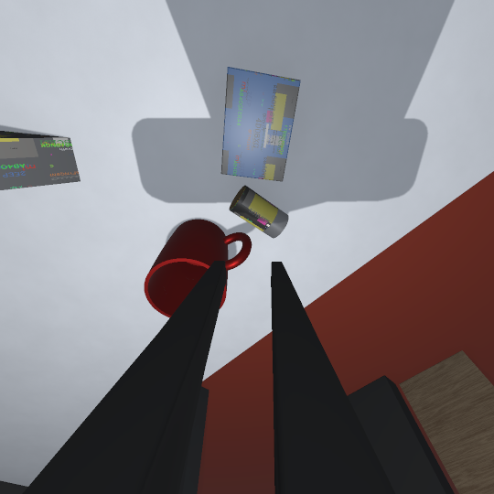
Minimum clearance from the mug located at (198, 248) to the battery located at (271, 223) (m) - 0.013 m
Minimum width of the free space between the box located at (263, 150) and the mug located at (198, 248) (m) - 0.063 m
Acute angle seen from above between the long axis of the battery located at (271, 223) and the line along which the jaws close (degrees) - 36°
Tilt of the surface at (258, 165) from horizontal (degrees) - 0°
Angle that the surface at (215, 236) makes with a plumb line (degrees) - 3°
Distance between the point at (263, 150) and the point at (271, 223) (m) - 0.080 m
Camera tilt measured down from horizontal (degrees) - 60°
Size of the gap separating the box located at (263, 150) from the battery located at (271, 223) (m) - 0.016 m
